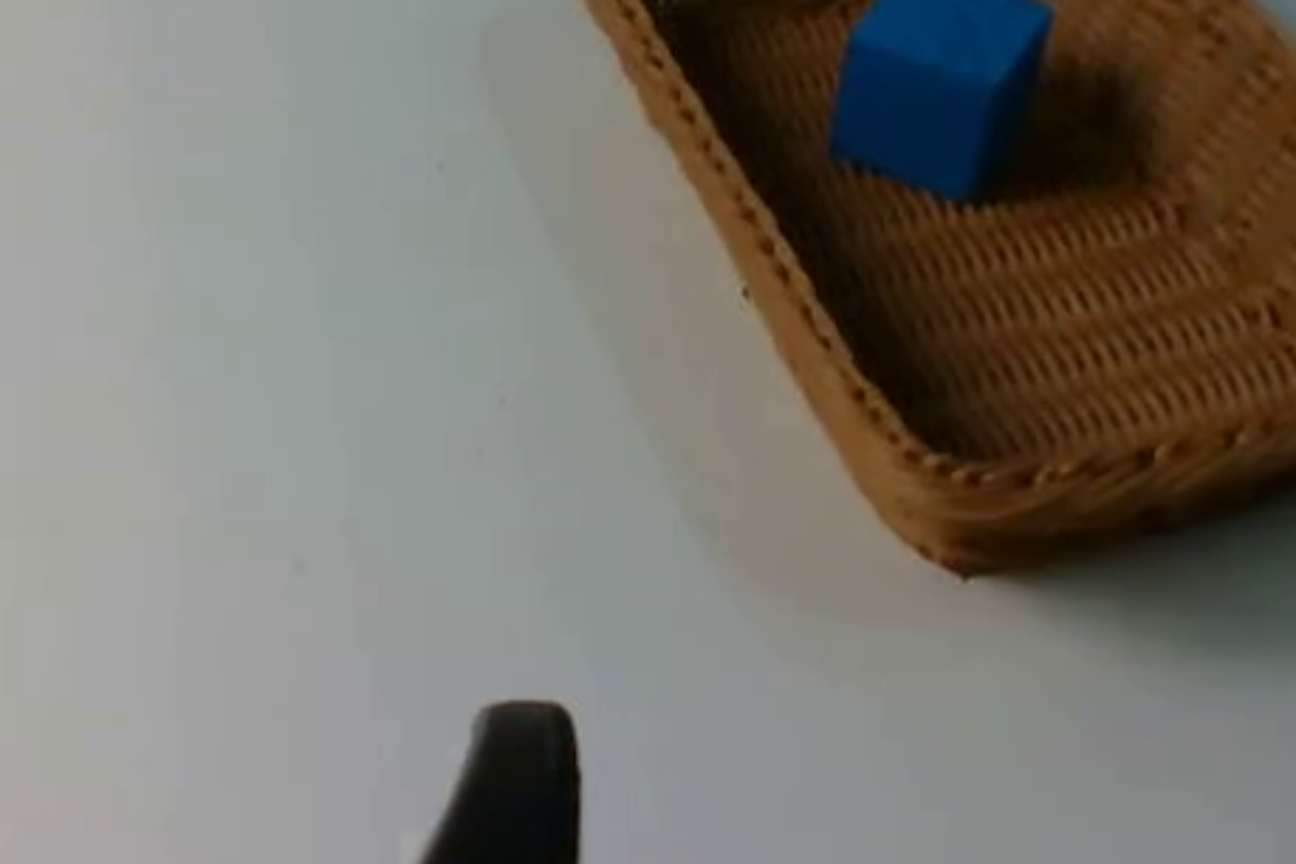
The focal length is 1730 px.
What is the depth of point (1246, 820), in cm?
43.2
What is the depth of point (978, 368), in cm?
52.6
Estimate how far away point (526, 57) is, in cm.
64.3
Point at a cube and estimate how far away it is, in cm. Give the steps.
Location: (941, 80)
Endpoints: (844, 48), (1023, 110)
Size in pixels = √((1023 - 844)² + (110 - 48)²) = 189 px
Actual size ≈ 6.2 cm
Distance from the camera = focal length × actual size / size in pixels = 1730 × 6.2 / 189 = 56.8 cm
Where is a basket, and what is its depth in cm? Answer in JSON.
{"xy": [696, 153], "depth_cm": 51.8}
